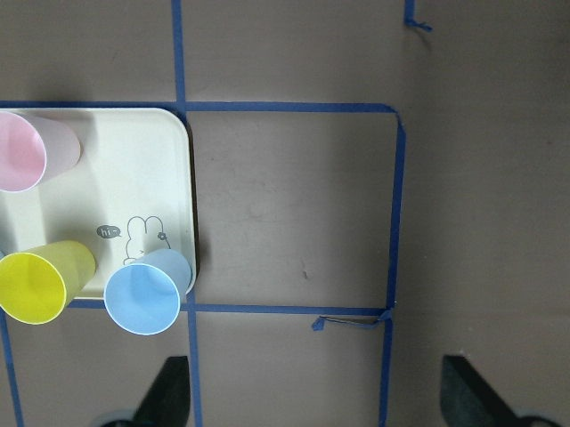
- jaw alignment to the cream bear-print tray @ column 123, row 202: 7.8 inches left and 1.5 inches up
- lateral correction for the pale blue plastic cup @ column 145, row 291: Left
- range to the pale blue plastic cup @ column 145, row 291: 17.9 inches
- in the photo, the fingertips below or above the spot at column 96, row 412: Above
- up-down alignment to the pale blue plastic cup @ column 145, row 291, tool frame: 2.3 inches down
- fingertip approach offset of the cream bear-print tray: 12.4 inches
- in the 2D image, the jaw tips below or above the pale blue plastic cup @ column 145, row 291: Below
